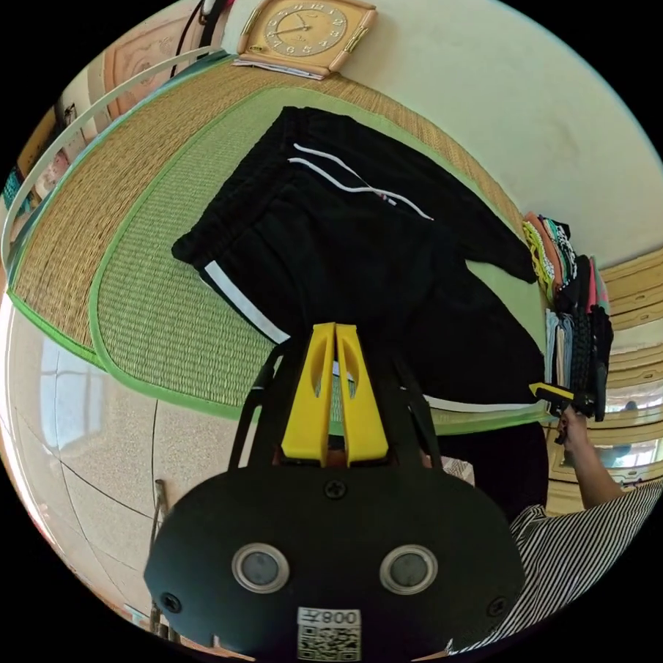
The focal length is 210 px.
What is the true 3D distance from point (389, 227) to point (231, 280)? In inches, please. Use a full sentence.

distance from point (389, 227) to point (231, 280) is roughly 10.1 inches

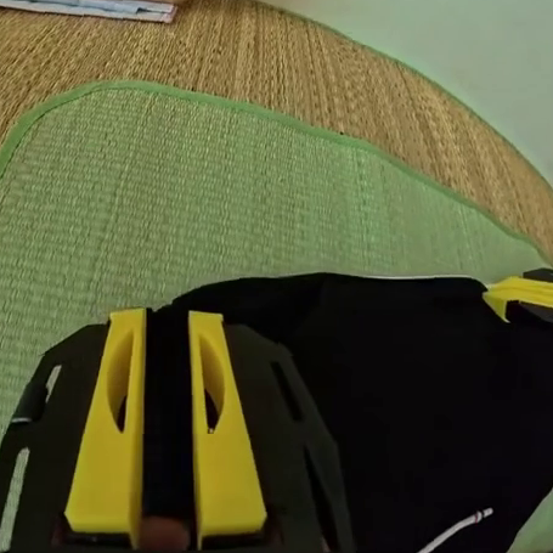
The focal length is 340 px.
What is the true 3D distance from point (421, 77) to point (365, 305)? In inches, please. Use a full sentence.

distance from point (421, 77) to point (365, 305) is roughly 22.0 inches

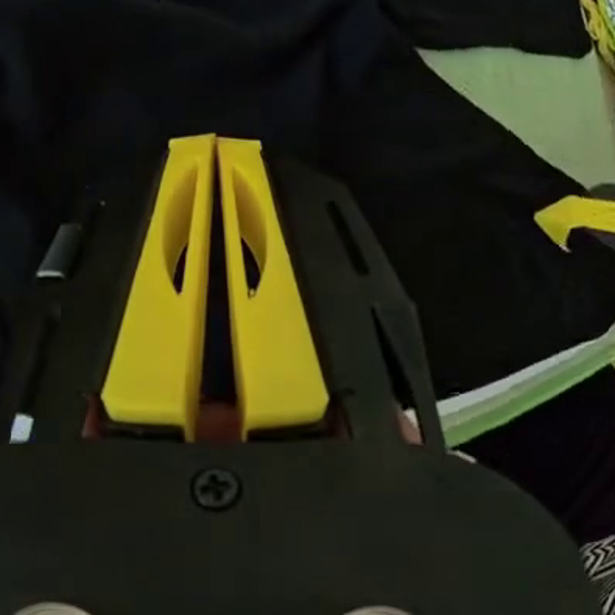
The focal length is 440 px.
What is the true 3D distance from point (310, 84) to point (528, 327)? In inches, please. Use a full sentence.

distance from point (310, 84) to point (528, 327) is roughly 14.2 inches

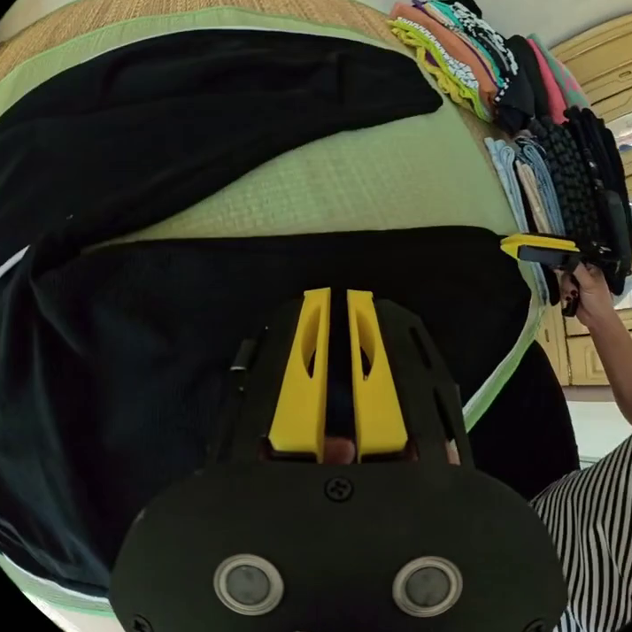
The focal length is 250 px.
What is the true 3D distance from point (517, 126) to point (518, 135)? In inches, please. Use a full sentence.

distance from point (517, 126) to point (518, 135) is roughly 1.4 inches

